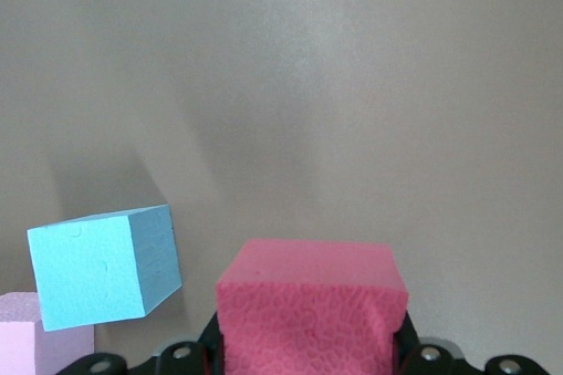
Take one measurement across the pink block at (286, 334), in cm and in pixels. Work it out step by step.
True size ~ 4.9 cm
Endpoints: (225, 334), (392, 334)
Size in the image = 392 - 225 = 167 px
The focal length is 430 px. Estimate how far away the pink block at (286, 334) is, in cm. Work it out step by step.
Depth = focal length * true size / size in the image = 430 * 4.9 / 167 = 12.6 cm
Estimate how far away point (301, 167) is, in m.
0.30
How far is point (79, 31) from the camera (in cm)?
29.7
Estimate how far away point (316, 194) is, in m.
0.30
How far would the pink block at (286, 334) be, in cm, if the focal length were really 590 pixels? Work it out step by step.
Depth = focal length * true size / size in the image = 590 * 4.9 / 167 = 17.3 cm
